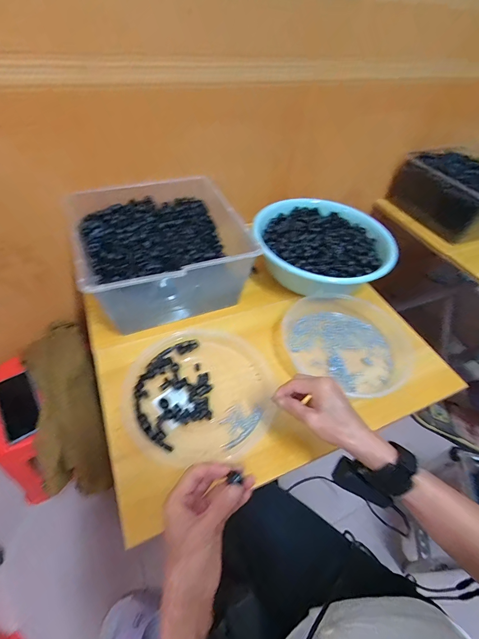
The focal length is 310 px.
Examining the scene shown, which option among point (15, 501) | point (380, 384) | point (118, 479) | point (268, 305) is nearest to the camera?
point (118, 479)

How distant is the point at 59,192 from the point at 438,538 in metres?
0.822

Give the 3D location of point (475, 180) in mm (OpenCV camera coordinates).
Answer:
(632, -372, 824)

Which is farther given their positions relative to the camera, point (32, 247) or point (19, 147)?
point (32, 247)

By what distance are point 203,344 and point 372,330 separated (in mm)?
332

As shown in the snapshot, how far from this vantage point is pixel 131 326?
565 mm

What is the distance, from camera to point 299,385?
394mm

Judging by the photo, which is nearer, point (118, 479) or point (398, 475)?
point (398, 475)

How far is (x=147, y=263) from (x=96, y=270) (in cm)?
9.0

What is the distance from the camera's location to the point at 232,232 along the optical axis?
0.636m

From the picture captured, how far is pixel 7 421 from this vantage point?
65.7 centimetres

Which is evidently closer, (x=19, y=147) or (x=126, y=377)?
(x=126, y=377)

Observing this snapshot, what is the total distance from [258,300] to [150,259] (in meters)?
0.232

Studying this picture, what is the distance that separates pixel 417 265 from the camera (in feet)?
3.393

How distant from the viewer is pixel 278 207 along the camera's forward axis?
2.349ft

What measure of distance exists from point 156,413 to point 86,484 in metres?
0.346

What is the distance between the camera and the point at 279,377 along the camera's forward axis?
530 millimetres

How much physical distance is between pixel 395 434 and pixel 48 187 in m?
1.144

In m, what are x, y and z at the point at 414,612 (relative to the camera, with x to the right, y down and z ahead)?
(0.191, 0.320, 0.337)

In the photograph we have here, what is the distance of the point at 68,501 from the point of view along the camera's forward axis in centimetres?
84.8

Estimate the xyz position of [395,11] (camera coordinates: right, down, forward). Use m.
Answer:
(0.374, -0.736, 0.738)

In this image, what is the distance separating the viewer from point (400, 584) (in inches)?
16.06

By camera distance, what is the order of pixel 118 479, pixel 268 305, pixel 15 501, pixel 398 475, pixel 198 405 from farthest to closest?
1. pixel 15 501
2. pixel 268 305
3. pixel 198 405
4. pixel 118 479
5. pixel 398 475
